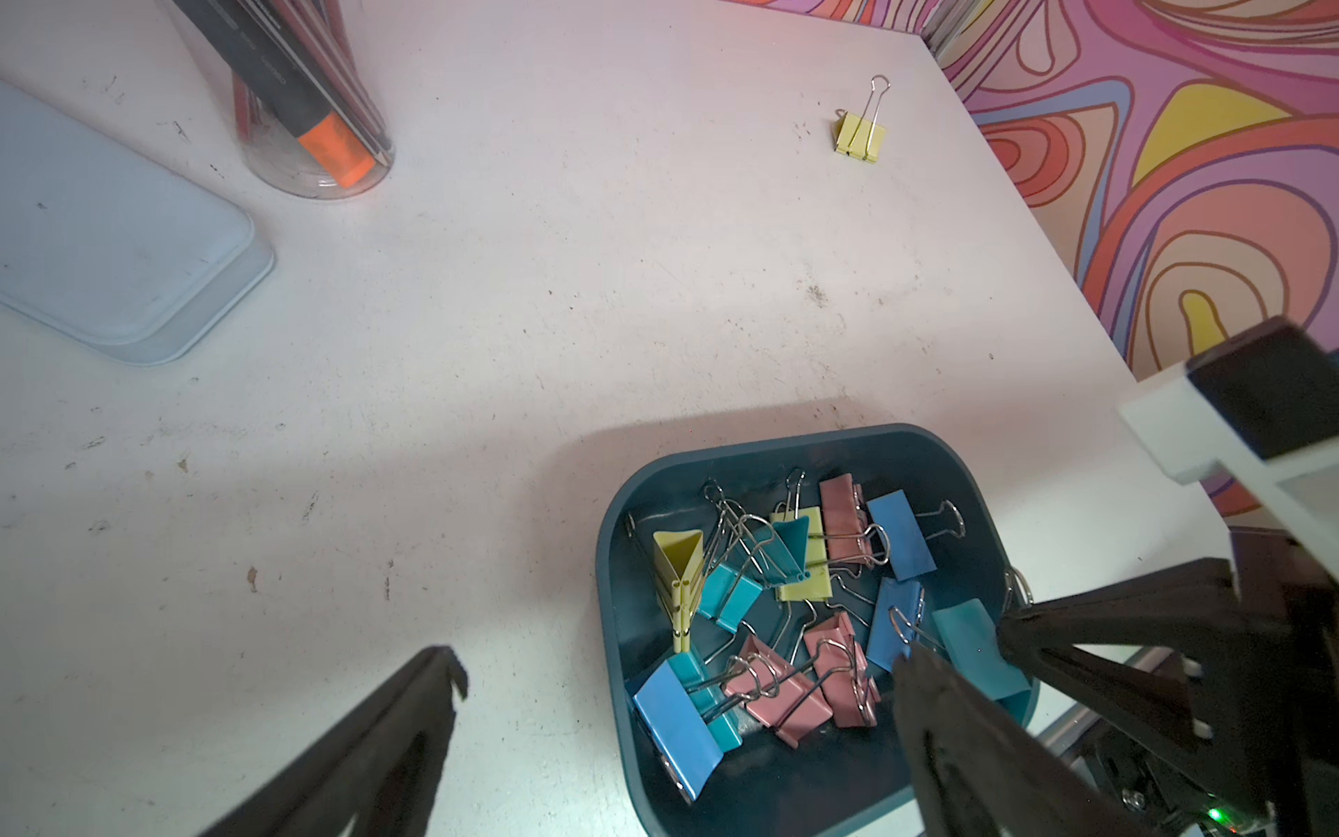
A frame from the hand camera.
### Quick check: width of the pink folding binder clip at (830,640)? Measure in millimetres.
Around 30 mm

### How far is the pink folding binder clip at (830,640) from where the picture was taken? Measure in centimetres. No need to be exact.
Around 26 cm

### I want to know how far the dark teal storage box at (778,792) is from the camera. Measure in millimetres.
Around 228 mm

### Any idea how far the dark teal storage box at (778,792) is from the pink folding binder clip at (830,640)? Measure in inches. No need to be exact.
Around 3 in

